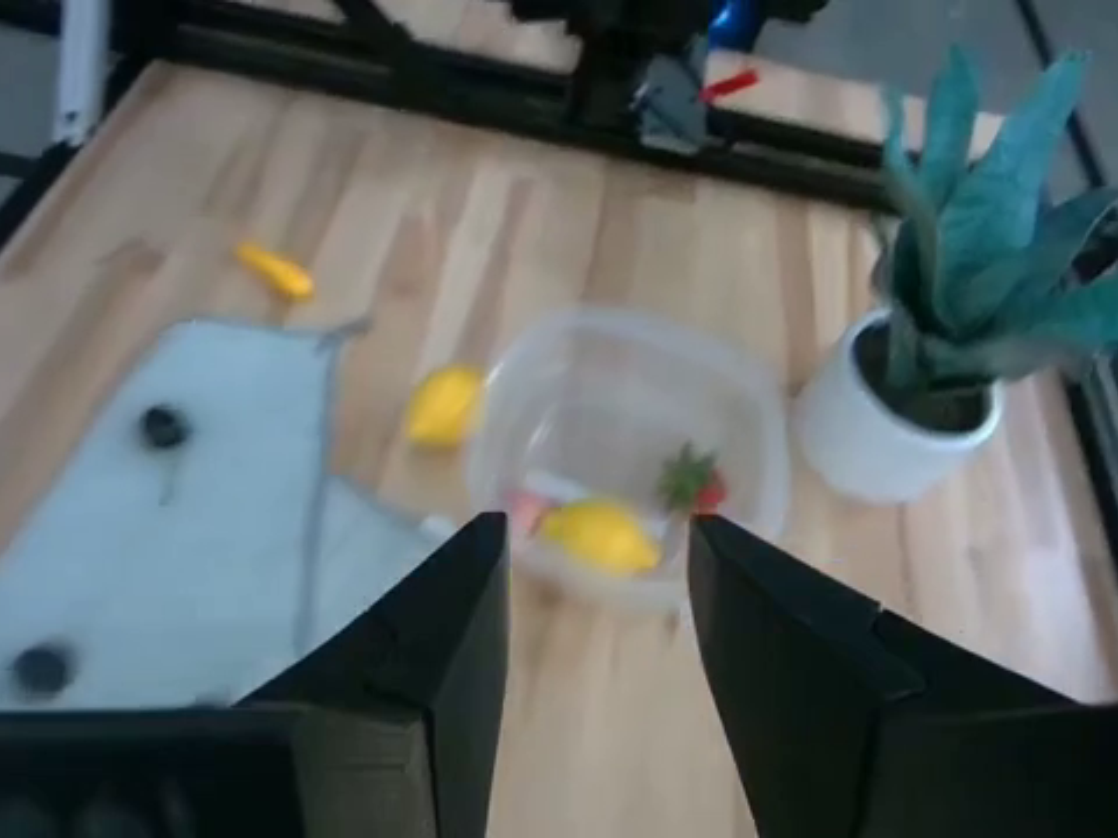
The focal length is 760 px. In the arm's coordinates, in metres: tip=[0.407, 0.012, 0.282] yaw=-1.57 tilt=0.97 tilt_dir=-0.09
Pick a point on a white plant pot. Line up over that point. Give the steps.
White plant pot: pixel (879, 457)
Going straight down, the gripper lands at: (490, 811)
Offset right in the image ≈ 0.209 m
Offset up in the image ≈ 0.177 m
Image right, in the arm's axes = (cos(yaw), sin(yaw)) = (cos(-1.57), sin(-1.57)) = (0.001, -1.000)
Image up, in the arm's axes = (-sin(yaw), cos(yaw)) = (1.000, 0.001)
Move = offset right * image right + offset up * image up = 0.209 * (0.001, -1.000) + 0.177 * (1.000, 0.001) = (0.177, -0.209) m
Goal = tip + move = (0.407, 0.012) + (0.177, -0.209) = (0.584, -0.197) m
Distance to move = sqrt(0.177^2 + (-0.209)^2) = 0.274 m
Lined up already (within 0.02 m)? 0.274 >= 0.02, so no
